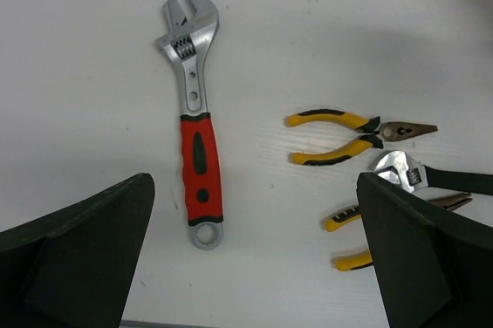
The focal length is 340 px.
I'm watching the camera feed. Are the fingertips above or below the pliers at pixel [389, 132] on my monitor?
below

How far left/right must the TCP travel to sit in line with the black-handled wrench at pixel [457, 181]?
21.0 cm to the right

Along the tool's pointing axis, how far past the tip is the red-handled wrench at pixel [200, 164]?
about 10.7 cm

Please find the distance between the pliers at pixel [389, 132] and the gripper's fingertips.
about 24.4 cm

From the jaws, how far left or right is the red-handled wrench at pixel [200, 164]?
5.8 cm to the left

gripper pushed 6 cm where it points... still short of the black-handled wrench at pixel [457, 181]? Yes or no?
yes

